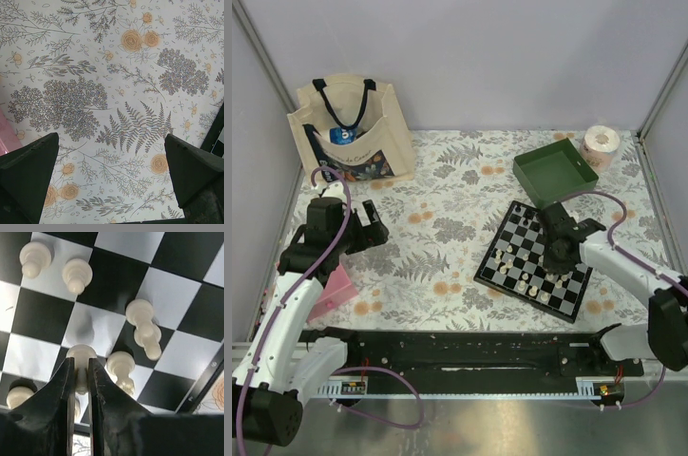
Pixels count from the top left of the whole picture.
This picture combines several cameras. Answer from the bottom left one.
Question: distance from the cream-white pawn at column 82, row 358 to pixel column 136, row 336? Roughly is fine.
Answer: 0.04 metres

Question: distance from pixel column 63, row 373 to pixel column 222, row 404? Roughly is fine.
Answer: 0.17 metres

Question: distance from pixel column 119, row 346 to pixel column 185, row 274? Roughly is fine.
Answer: 0.06 metres

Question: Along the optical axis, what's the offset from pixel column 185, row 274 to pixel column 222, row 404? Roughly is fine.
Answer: 0.08 metres

